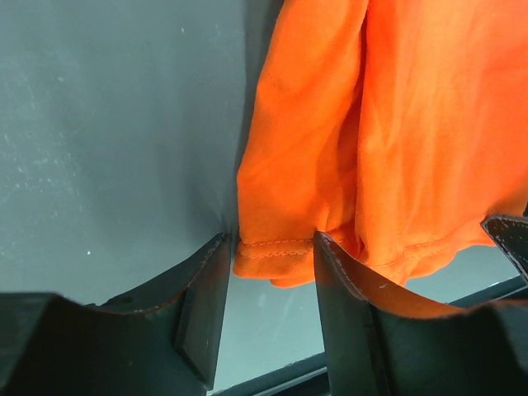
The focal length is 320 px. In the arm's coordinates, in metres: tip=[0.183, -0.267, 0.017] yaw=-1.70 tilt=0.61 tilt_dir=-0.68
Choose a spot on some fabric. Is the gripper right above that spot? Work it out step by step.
Fabric: at (388, 142)
Where the gripper would land: (270, 239)
Gap right in the image ≈ 0.045 m
Gap up in the image ≈ 0.045 m
Image right, in the arm's axes = (cos(yaw), sin(yaw)) = (cos(-1.70), sin(-1.70)) = (-0.129, -0.992)
Image up, in the arm's axes = (-sin(yaw), cos(yaw)) = (0.992, -0.129)
Move = gap right · image right + gap up · image up = 0.045 · (-0.129, -0.992) + 0.045 · (0.992, -0.129) = (0.039, -0.050) m
New position = tip + move = (0.183, -0.267) + (0.039, -0.050) = (0.222, -0.317) m
Distance to move = √(0.039² + (-0.050)²) = 0.063 m
Lined up (within 0.02 m)? 0.063 ≥ 0.02, so no
